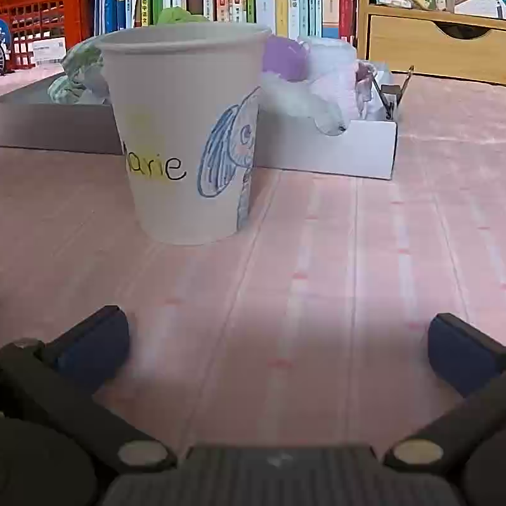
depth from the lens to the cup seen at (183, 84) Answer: 17 cm
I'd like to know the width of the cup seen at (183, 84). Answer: 6 cm
